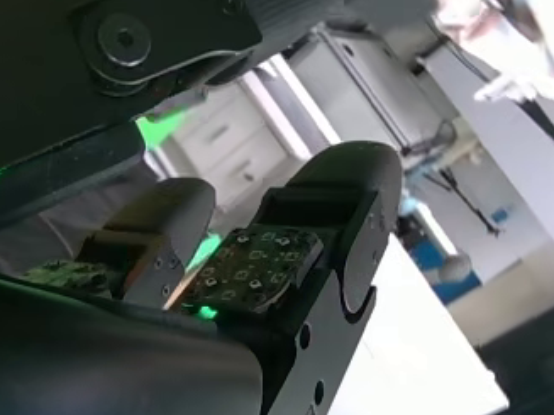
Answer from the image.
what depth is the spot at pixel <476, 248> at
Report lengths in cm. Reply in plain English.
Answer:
The camera is separated from the spot at pixel <476, 248> by 464.9 cm.
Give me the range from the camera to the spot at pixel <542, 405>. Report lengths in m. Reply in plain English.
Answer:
Seen from the camera, the spot at pixel <542, 405> lies at a depth of 5.332 m.
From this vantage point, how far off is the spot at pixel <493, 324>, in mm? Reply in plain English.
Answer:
The range from the camera to the spot at pixel <493, 324> is 6193 mm.
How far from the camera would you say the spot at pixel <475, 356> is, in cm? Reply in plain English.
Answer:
The spot at pixel <475, 356> appears at a camera distance of 245.3 cm.
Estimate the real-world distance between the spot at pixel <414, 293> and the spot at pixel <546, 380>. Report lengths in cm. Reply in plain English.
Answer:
As the crow flies, the spot at pixel <414, 293> to the spot at pixel <546, 380> is 376.6 cm.
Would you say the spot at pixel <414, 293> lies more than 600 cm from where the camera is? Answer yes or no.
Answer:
No
